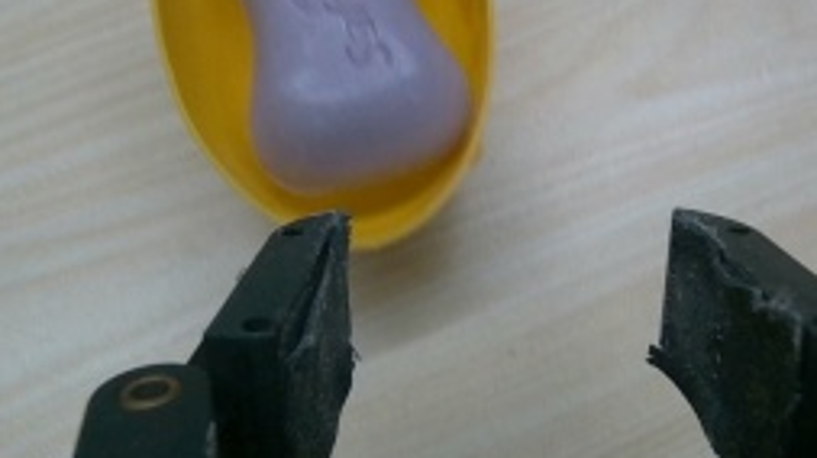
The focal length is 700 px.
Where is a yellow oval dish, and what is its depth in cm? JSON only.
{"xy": [198, 4], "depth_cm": 16.4}
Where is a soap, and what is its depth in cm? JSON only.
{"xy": [360, 117], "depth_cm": 14.6}
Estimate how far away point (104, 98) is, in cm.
20.4
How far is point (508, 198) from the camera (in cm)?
20.2
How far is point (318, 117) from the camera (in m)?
0.145
